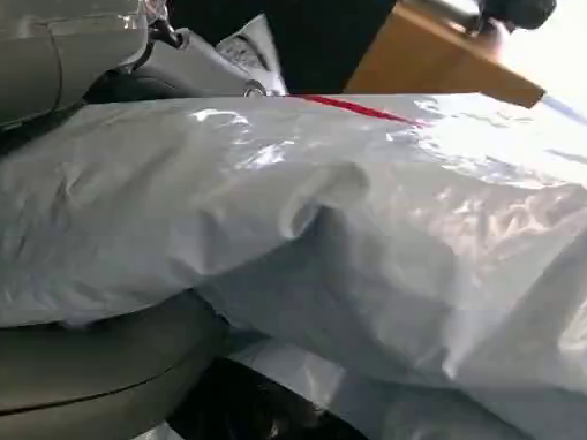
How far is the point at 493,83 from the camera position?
0.466m

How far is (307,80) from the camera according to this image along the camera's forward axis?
0.339 meters

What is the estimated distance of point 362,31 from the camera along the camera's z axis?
315mm

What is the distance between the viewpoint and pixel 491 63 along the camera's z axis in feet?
1.493
